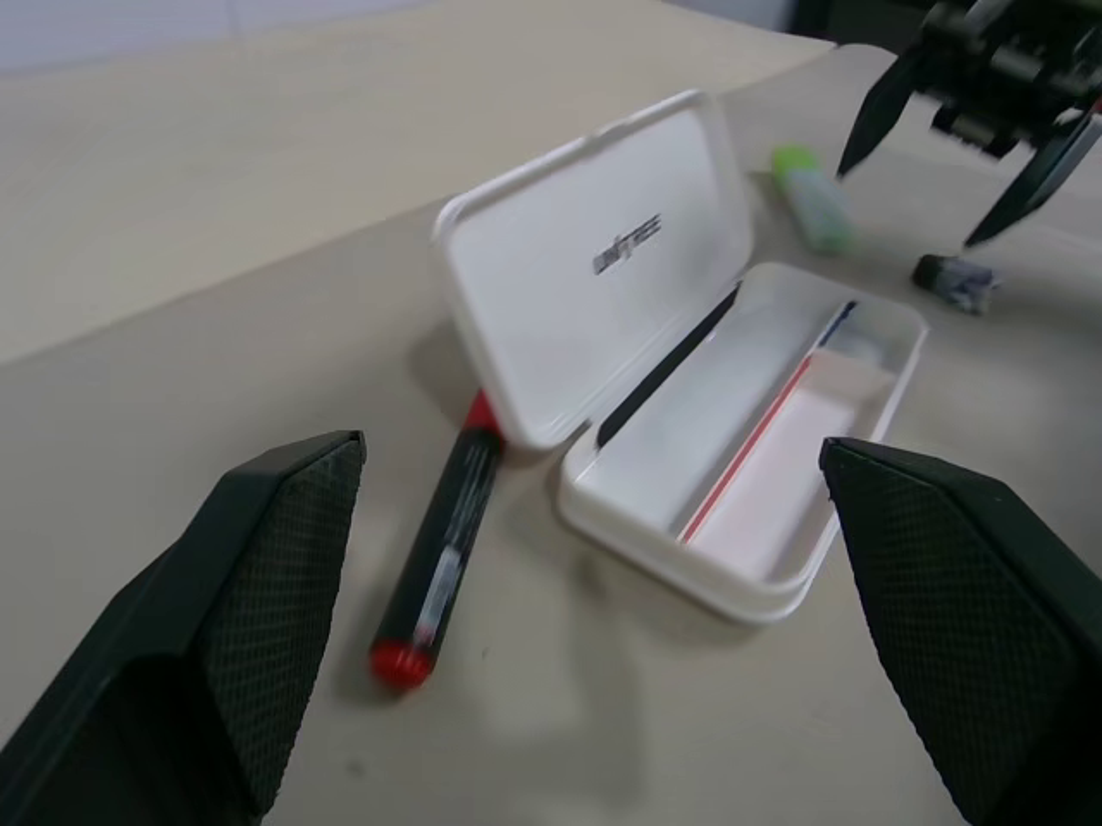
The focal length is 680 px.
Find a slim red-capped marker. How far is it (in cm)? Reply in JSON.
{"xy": [407, 644], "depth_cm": 18.0}
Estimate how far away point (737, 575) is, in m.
0.199
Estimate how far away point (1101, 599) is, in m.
0.061
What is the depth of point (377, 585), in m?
0.209
